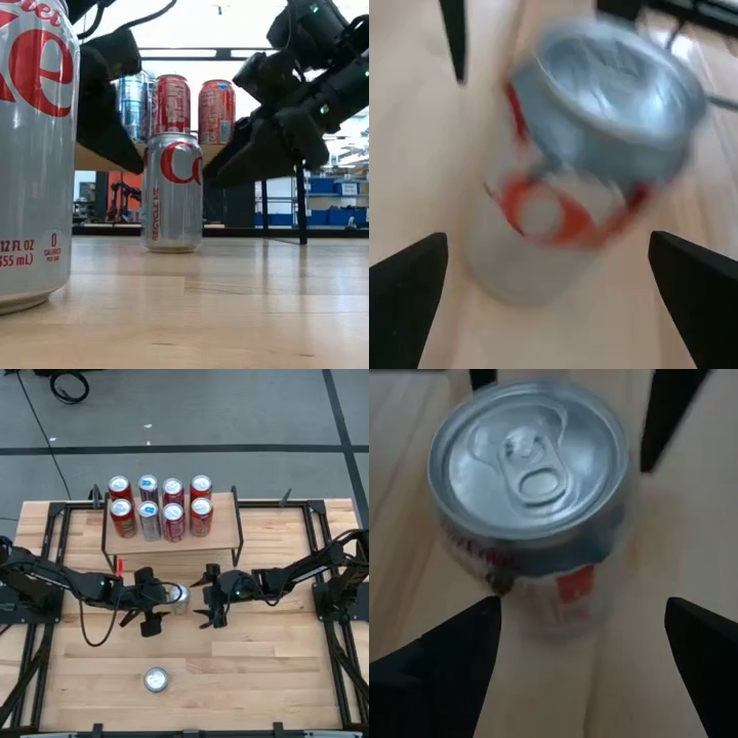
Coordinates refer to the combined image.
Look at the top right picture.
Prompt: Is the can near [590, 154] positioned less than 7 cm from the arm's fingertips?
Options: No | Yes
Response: Yes

